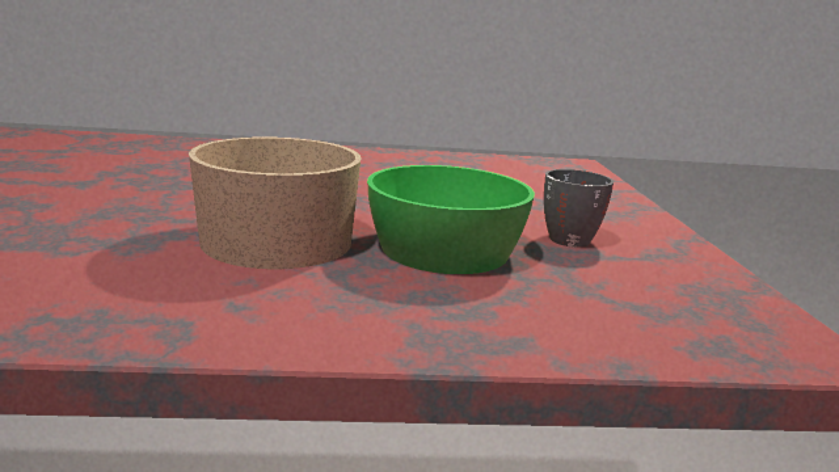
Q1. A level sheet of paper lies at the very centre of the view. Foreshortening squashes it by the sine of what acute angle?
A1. ~19°.

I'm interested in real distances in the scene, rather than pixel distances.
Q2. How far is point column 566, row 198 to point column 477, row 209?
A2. ~11.3 centimetres.

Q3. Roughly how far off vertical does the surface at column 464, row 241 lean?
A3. ~15°.

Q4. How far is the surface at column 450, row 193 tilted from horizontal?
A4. ~76°.

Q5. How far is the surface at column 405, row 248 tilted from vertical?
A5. ~19°.

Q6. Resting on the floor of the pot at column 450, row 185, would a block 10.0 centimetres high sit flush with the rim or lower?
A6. Nope.

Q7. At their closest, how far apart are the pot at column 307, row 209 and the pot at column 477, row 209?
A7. ~0.7 centimetres.

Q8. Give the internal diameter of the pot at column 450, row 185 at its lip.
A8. ~12.0 centimetres.

